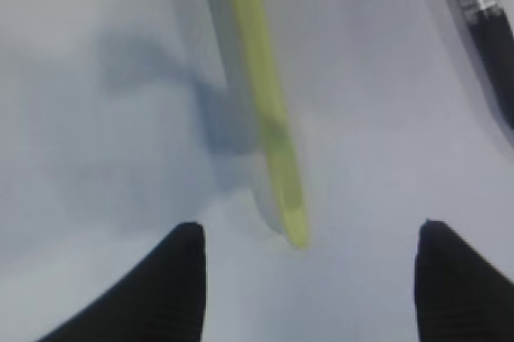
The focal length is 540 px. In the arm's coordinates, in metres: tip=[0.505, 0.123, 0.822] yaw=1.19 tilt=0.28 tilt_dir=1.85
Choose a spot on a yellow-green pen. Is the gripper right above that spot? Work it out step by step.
Yellow-green pen: pixel (275, 147)
Going straight down, the gripper lands at: (278, 196)
Error right in the image ≈ -0.001 m
Error up in the image ≈ 0.015 m
Image right, in the arm's axes = (cos(yaw), sin(yaw)) = (cos(1.19), sin(1.19)) = (0.372, 0.928)
Image up, in the arm's axes = (-sin(yaw), cos(yaw)) = (-0.928, 0.372)
Move = error right × image right + error up × image up = -0.001 × (0.372, 0.928) + 0.015 × (-0.928, 0.372) = (-0.014, 0.005) m
Goal = tip + move = (0.505, 0.123) + (-0.014, 0.005) = (0.491, 0.128) m
Length of the move = √((-0.014)² + 0.005²) = 0.015 m
Lined up (within 0.02 m)? 0.015 < 0.02, so yes
